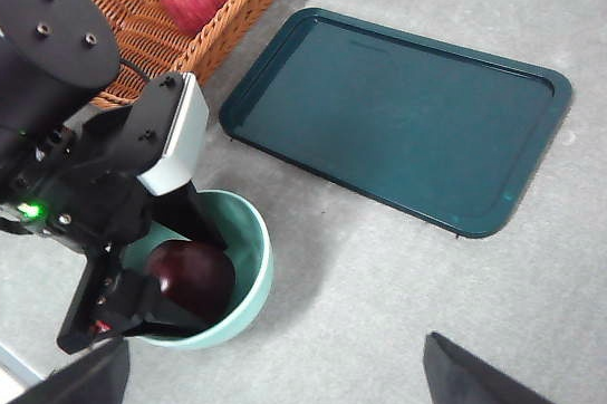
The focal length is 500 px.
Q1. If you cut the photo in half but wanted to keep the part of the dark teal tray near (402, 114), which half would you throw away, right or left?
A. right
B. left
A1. B.

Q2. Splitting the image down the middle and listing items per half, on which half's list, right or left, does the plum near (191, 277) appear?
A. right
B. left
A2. B.

